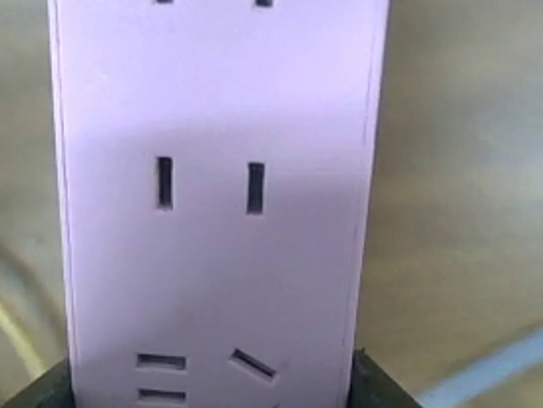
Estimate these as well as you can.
camera distance difference point x=476, y=66 vs the long pink power strip at x=215, y=148: 3.5 centimetres.
distance from camera to point x=259, y=62: 10.2 centimetres.
depth reading for point x=309, y=357: 11.6 centimetres.
sensor-to-point x=468, y=140 distance: 14.6 centimetres.
nearest to cam (point x=233, y=389|point x=386, y=287): Point x=233, y=389.
point x=245, y=357 depth from viewpoint: 11.7 centimetres.
